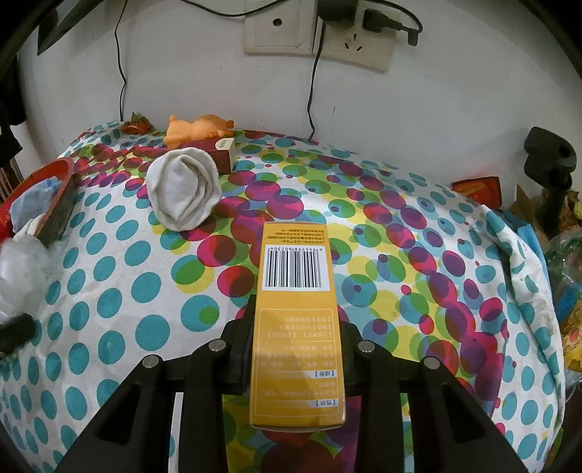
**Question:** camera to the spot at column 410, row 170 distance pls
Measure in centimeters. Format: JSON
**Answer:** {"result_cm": 25.1}

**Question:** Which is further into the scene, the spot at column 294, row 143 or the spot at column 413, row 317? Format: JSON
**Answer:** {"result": "spot at column 294, row 143"}

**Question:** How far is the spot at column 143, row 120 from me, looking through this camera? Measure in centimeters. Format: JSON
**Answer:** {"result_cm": 29.2}

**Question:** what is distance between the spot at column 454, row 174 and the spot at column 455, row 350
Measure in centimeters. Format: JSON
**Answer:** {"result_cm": 23.2}

